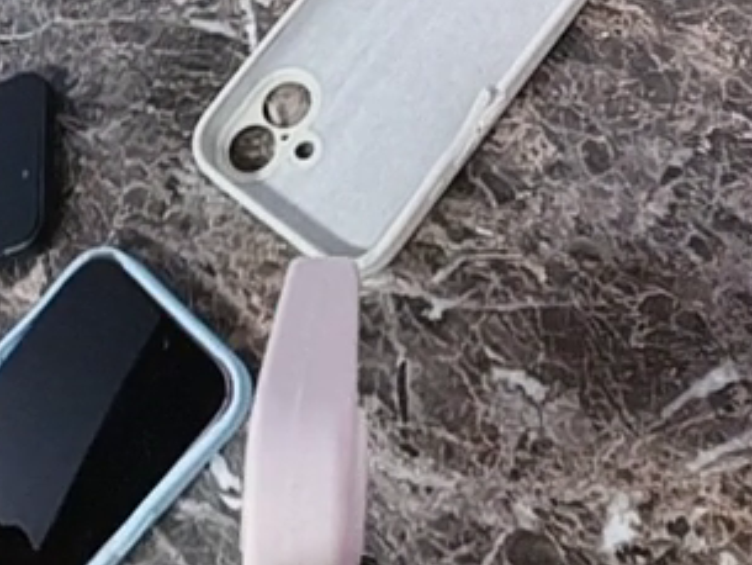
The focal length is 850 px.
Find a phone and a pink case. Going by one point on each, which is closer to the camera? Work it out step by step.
Phone: at (107, 400), depth ≈ 23.8 cm
Pink case: at (304, 502), depth ≈ 8.6 cm
Compare the depths: 8.6 < 23.8
Answer: pink case
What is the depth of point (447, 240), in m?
0.235
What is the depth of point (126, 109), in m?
0.290
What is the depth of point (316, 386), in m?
0.096
